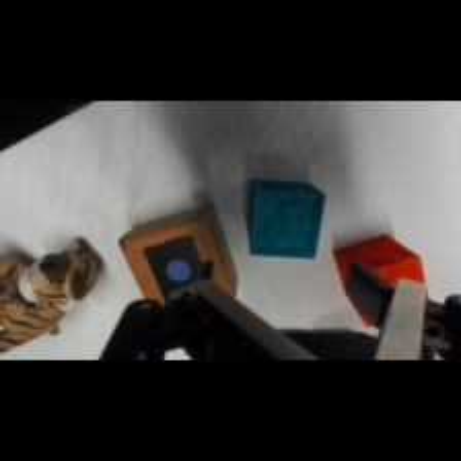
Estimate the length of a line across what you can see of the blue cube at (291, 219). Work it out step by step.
Physical span ≈ 5.6 cm
Endpoints: (248, 217), (320, 221)
Span in pixels = sqrt((320 - 248)^2 + (221 - 217)^2) = 72 px
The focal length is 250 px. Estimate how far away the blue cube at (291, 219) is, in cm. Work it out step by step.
Distance = focal length * physical span / span in pixels = 250 * 5.6 / 72 = 19.4 cm
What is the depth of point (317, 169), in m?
0.23
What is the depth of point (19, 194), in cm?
25.1
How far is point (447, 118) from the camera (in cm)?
21.0
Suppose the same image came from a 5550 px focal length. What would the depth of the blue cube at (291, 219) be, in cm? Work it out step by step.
Distance = focal length * physical span / span in pixels = 5550 * 5.6 / 72 = 431.7 cm
